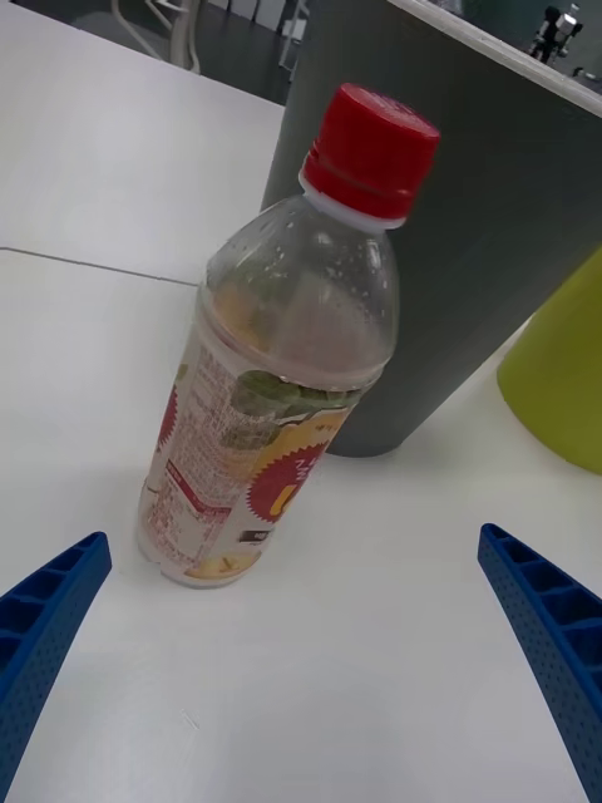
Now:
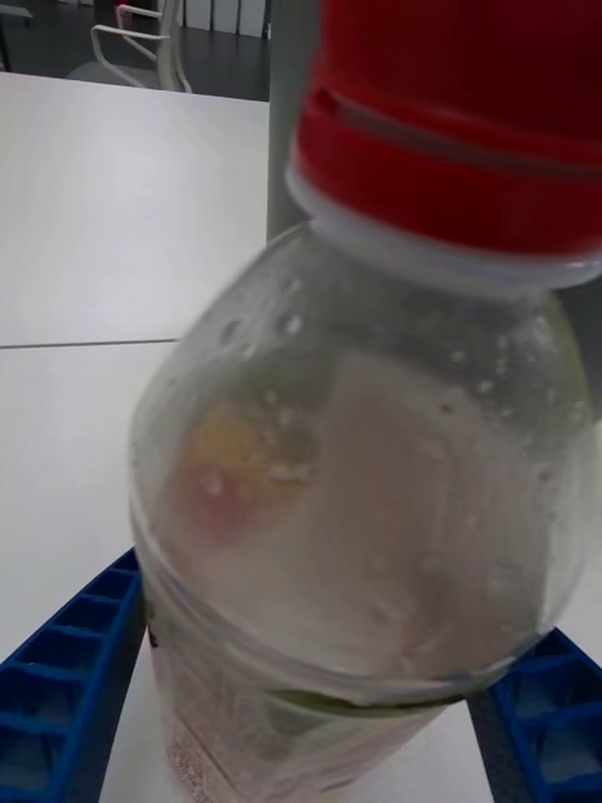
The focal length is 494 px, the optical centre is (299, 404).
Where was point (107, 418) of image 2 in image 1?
[113, 322]
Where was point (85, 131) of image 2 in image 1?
[109, 88]
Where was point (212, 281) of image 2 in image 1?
[206, 241]
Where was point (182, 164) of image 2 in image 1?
[192, 139]
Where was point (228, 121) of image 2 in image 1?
[237, 109]
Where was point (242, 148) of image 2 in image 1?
[245, 137]
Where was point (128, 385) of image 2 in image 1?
[131, 303]
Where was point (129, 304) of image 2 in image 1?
[137, 243]
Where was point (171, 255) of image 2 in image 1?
[174, 212]
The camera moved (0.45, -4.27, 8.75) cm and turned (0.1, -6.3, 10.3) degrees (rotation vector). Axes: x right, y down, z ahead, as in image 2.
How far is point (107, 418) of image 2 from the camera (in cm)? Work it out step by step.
Same point in image 1: (113, 322)
Lens distortion: small
Without the rotation = (113, 322) rotated by (-0.1, 6.3, -10.3) degrees = (162, 354)
Shift in y = 354 - 418 = -64 px
Pixels from centre = 354 - 404 = -50 px
Depth = (focal length * move down - pixels from centre * move ahead) / shift = (494 * (-4.27) - (-50) * 8.75) / (-64) = (-2109.38 - (-437.5)) / (-64) = -1671.88 / (-64) = 26.1 cm
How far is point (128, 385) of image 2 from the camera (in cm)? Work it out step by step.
Same point in image 1: (131, 303)
Lens distortion: small
Without the rotation = (131, 303) rotated by (-0.1, 6.3, -10.3) degrees = (175, 333)
Shift in y = 333 - 385 = -52 px
Pixels from centre = 333 - 404 = -71 px
Depth = (focal length * move down - pixels from centre * move ahead) / shift = (494 * (-4.27) - (-71) * 8.75) / (-52) = (-2109.38 - (-621.25)) / (-52) = -1488.13 / (-52) = 28.6 cm
